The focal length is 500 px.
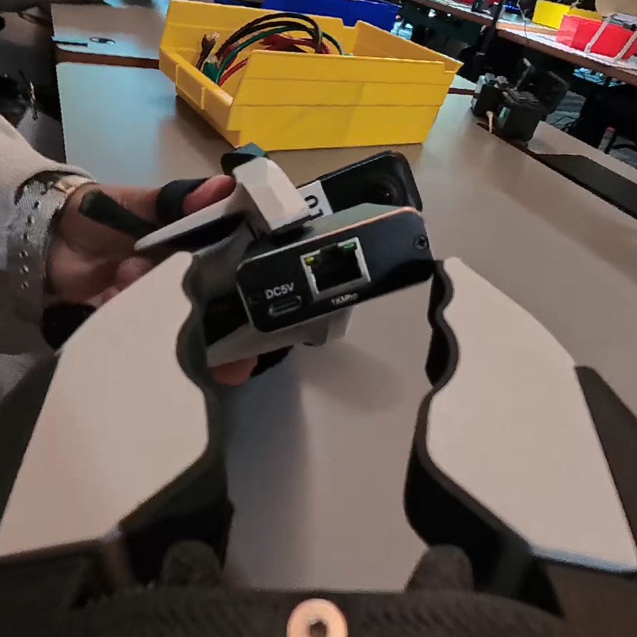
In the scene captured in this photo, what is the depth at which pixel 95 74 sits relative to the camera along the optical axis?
2.015 ft

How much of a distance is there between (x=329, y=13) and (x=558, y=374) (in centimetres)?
94.3

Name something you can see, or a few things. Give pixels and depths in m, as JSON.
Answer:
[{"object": "table", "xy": [595, 271], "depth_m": 0.447}, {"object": "yellow bin", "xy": [304, 103], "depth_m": 0.496}]

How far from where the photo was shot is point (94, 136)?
473mm

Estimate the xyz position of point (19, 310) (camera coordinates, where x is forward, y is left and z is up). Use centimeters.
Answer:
(26.9, 16.0, 0.6)

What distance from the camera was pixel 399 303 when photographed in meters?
0.353

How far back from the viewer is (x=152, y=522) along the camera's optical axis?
0.221ft

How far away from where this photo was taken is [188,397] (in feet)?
0.276

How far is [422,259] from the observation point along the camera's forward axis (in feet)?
0.448

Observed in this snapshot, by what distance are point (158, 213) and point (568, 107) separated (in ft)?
10.453

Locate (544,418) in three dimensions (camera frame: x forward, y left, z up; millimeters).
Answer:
(82, -36, -16)

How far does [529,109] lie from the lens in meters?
0.699

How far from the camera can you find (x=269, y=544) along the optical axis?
0.208 metres
